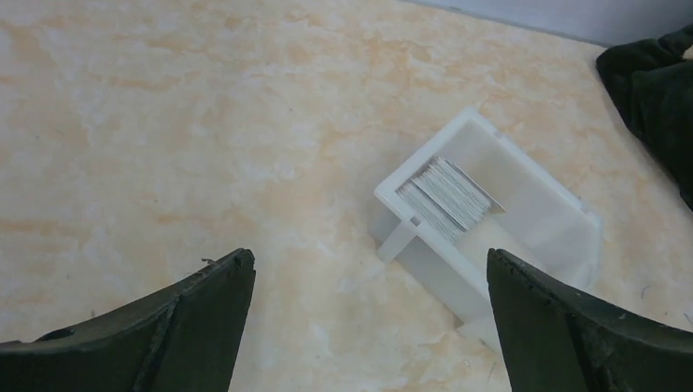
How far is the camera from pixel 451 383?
0.30m

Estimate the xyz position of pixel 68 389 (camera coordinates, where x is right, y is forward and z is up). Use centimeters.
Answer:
(-4.1, 6.1, -2.9)

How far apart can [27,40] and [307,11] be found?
0.26 meters

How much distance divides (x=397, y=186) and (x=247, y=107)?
176 millimetres

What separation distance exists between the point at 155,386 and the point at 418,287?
0.883ft

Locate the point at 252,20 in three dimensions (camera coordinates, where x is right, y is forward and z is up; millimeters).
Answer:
(-97, 427, 182)

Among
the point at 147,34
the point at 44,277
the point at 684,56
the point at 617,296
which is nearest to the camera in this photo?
the point at 44,277

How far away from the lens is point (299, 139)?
37.3 centimetres

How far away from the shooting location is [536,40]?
50.6 cm

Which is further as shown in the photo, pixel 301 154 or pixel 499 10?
pixel 499 10

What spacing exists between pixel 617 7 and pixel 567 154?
243 millimetres

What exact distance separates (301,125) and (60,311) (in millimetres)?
232

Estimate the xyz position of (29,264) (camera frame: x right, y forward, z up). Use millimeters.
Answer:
(-218, 286, -47)

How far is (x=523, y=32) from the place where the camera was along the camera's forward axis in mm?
508

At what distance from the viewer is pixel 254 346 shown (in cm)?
28.8

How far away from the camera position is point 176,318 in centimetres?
9.2

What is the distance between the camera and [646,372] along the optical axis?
59 millimetres

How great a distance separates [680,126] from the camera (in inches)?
16.06

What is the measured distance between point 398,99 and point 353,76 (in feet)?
0.17

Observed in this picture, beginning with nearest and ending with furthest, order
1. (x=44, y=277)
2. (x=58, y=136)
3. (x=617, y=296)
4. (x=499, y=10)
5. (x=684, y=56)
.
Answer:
(x=44, y=277) < (x=58, y=136) < (x=617, y=296) < (x=684, y=56) < (x=499, y=10)

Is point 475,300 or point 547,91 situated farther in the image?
point 547,91

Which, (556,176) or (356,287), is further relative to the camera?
(556,176)

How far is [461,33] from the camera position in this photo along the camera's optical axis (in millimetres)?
484
